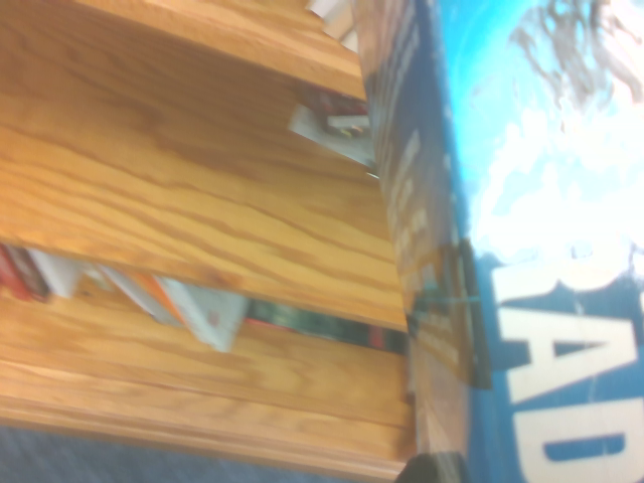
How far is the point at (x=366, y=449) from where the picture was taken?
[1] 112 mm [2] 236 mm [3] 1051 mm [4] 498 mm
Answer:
3
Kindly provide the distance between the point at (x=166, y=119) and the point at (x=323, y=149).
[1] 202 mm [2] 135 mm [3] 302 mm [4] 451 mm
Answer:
1
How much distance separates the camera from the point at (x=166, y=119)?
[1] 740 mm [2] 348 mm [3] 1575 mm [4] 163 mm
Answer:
1
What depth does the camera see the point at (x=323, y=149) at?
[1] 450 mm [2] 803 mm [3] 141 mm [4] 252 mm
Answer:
2
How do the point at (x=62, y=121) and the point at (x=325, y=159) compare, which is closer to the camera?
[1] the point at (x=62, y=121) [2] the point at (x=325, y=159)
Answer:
1
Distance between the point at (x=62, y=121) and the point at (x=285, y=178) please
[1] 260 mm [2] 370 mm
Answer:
1
